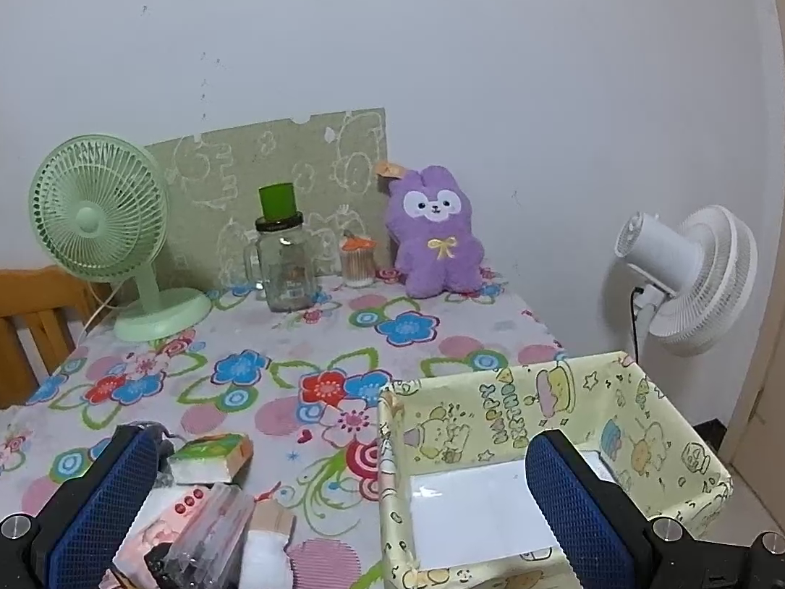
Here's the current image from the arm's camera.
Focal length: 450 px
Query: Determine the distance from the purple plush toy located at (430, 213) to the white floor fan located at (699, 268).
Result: roughly 19.5 in
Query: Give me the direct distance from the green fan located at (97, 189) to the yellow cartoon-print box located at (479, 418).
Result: Roughly 20.5 in in a straight line.
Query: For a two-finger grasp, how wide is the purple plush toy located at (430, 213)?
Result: My estimate is 4.7 in.
